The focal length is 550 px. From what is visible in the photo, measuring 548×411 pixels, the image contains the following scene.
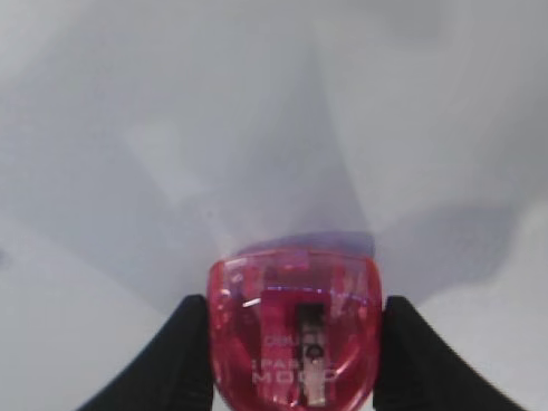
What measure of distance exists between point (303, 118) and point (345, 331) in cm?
4.5

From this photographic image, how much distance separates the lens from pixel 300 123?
0.371 ft

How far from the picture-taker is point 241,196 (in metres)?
0.119

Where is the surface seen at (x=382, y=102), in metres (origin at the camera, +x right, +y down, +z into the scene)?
(0.022, -0.021, 0.111)

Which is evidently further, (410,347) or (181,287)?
(181,287)

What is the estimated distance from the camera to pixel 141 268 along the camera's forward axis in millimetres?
125

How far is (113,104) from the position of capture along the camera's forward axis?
4.40 inches

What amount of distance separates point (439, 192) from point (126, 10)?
74 millimetres

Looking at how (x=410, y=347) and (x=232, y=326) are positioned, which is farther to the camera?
(x=232, y=326)

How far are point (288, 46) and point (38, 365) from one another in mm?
95

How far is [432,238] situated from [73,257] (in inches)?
3.16

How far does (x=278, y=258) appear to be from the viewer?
11.7 cm

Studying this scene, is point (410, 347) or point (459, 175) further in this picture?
point (459, 175)

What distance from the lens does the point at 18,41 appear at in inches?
4.23

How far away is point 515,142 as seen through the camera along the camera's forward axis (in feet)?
0.375

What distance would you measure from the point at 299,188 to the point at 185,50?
36mm

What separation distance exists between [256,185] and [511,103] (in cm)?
5.6

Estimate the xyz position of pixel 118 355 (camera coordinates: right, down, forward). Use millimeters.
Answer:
(-37, 36, 134)

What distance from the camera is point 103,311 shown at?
12.9cm

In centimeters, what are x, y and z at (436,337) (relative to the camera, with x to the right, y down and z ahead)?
(2.9, 2.3, 9.6)

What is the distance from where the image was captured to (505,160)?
0.116 metres
